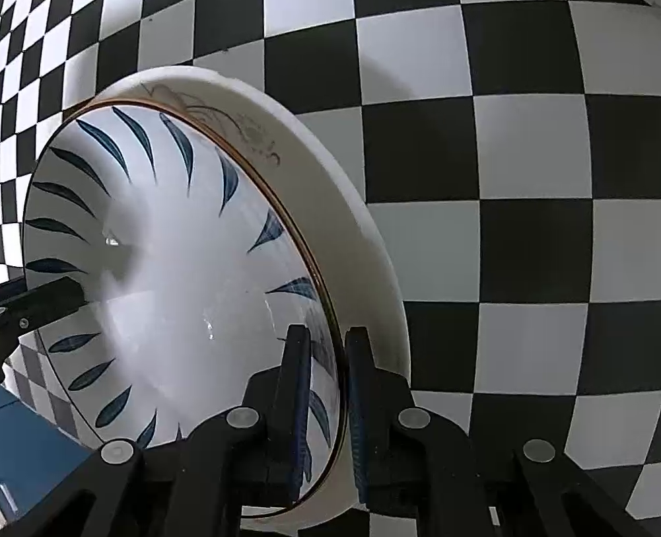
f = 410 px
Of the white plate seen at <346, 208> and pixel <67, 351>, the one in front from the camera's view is the white plate seen at <346, 208>.
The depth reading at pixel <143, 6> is 0.177 metres.
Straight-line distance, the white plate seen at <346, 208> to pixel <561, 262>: 0.081 metres.
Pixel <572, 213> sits 0.124 metres from the camera.
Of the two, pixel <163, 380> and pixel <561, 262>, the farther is pixel <163, 380>.
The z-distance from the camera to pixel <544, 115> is 0.121 metres.
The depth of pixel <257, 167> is 0.113 metres.
